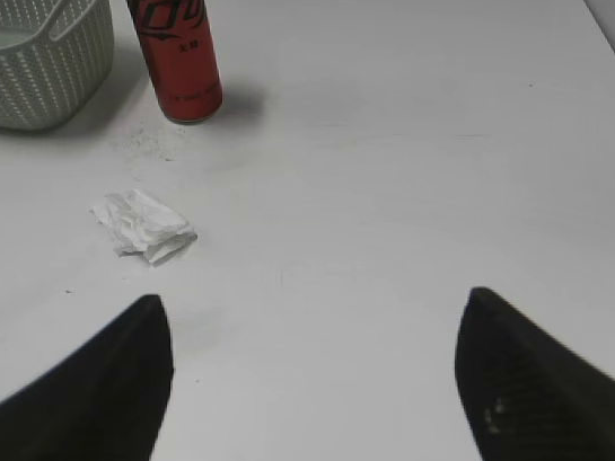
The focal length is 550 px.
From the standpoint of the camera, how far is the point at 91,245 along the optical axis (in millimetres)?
387

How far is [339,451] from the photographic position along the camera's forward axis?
0.30m

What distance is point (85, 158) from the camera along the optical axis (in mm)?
440

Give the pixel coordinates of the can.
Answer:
[175,40]

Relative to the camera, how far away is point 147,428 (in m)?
0.11

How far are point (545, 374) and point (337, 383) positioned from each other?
24.4cm

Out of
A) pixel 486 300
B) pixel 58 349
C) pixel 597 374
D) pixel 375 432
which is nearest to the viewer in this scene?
pixel 597 374

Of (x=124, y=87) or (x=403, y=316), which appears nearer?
(x=403, y=316)

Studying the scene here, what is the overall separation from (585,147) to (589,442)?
40.5 centimetres

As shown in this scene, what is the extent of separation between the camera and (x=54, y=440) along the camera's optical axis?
0.07 metres

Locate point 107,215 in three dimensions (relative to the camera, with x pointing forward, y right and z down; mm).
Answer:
(401, -142, -11)

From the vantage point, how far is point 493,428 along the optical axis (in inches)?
4.05

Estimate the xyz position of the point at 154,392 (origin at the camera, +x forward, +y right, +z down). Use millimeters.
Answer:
(110, -30, 32)

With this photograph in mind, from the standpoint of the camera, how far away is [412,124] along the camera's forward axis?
44.6 cm

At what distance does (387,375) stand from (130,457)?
0.24 meters

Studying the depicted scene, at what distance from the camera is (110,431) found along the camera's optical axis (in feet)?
0.30

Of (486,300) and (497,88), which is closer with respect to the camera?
(486,300)

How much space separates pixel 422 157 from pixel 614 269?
0.15 m
